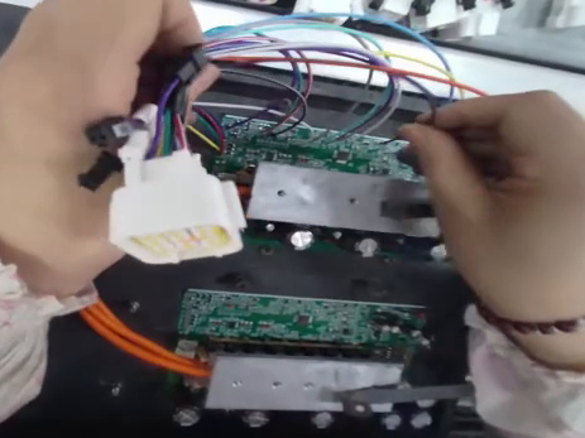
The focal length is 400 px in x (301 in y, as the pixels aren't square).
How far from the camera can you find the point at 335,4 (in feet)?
0.699

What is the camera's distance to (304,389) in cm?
23.2

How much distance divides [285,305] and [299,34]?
7.60 inches

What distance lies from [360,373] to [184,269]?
0.124m

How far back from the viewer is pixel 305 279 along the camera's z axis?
10.09 inches

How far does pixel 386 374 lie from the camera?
0.251 m

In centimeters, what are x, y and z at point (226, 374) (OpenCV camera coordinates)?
(-3.6, 10.9, 21.3)

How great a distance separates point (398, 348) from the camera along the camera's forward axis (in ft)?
0.953

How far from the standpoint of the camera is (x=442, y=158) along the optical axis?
0.193 meters

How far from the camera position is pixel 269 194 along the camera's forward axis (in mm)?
201

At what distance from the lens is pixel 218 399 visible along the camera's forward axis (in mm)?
213

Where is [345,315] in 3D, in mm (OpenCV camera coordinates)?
(29, 80, 271)

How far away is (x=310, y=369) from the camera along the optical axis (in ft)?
0.761

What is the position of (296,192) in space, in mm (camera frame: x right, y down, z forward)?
(0, -18, 205)
